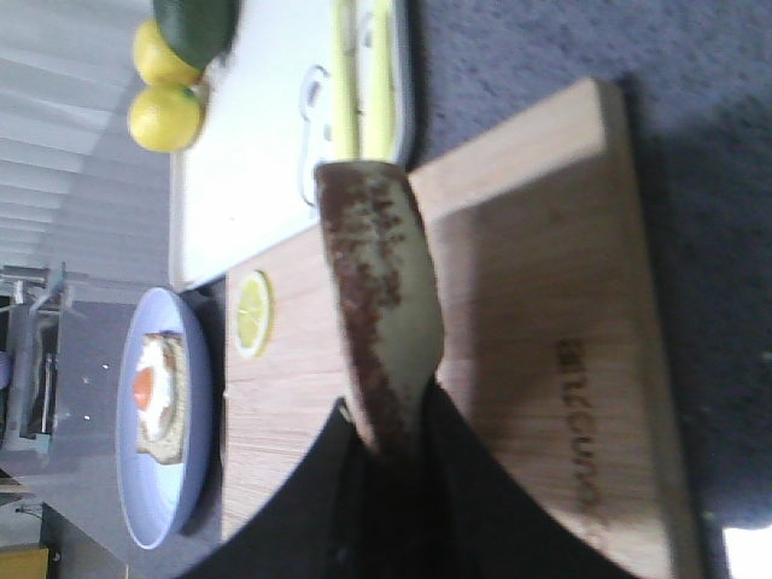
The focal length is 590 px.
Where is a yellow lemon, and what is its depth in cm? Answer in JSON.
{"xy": [164, 113], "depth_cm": 54.8}
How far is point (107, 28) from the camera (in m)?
0.75
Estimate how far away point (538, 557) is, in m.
0.06
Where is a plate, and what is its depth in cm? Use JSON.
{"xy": [159, 495], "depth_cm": 56.4}
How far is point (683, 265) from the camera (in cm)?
18.6
